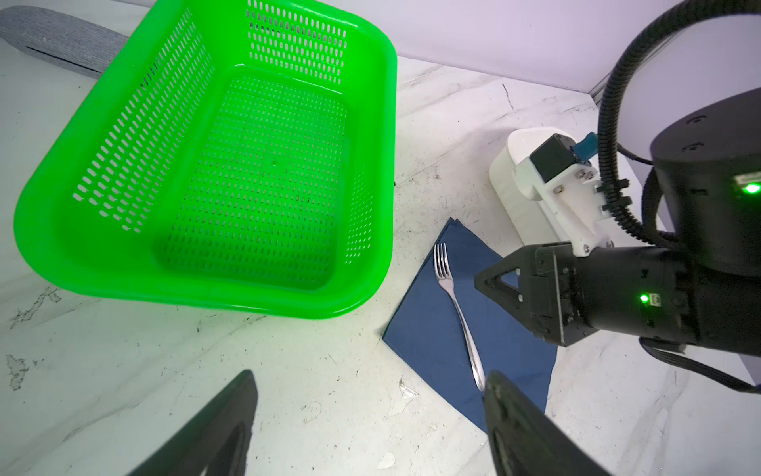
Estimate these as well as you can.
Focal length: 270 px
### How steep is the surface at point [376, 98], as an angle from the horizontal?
76 degrees

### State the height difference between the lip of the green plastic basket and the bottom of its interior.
9 centimetres

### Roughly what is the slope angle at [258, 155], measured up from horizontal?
2 degrees

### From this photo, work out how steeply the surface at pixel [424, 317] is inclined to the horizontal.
1 degree

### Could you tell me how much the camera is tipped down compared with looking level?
61 degrees

